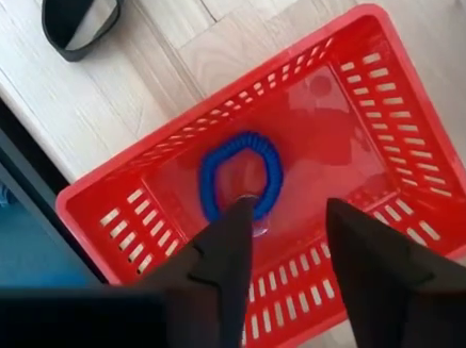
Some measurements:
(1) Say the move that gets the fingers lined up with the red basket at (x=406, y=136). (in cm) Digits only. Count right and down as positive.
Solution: 5.7, -0.7
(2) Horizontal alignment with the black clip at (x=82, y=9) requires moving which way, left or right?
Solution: left
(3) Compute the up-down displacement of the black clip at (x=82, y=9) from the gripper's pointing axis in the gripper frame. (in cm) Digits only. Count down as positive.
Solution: -6.4
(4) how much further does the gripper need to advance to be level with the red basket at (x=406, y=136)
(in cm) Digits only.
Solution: 5.8
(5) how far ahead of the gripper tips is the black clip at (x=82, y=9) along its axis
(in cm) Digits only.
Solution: 9.7
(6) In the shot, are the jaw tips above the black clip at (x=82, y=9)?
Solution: no
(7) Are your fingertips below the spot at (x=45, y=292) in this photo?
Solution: no
